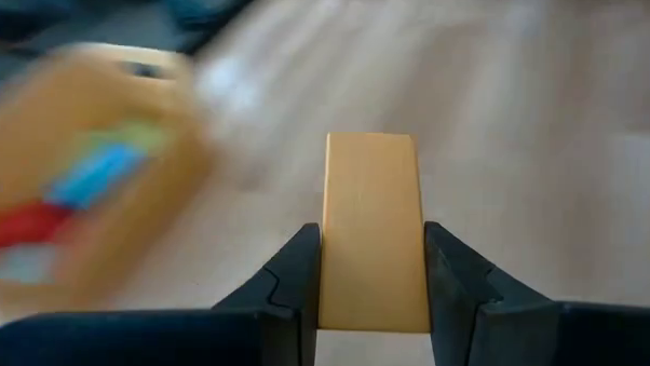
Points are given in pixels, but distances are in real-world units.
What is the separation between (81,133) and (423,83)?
28.6 centimetres

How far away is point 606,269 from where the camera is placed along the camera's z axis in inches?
6.91

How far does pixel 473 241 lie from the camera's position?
0.201 metres

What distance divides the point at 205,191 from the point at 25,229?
12.5cm

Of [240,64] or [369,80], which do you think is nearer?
[369,80]

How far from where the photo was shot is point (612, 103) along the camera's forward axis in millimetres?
241

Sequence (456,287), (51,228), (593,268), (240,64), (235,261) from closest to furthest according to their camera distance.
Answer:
(456,287) < (593,268) < (235,261) < (51,228) < (240,64)

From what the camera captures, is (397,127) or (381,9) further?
(381,9)

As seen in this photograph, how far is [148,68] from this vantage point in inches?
10.85

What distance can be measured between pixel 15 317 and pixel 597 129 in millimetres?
370

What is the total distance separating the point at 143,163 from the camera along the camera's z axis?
0.233 metres

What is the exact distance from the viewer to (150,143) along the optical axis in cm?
29.8

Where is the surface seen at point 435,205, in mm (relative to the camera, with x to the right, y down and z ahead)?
(70, 14, 221)

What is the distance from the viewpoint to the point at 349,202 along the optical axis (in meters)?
0.101

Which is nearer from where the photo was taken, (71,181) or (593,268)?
(593,268)

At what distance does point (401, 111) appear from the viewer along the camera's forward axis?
28.1 centimetres

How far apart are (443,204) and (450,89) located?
0.115 metres

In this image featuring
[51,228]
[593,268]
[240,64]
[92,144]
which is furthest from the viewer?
[240,64]

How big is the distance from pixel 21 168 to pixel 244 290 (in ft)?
0.932

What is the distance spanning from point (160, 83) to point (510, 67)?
0.285 m

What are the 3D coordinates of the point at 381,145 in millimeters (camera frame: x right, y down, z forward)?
(18, -12, 109)

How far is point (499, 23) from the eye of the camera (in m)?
0.328

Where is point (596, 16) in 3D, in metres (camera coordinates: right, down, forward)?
(0.244, -0.149, 0.304)
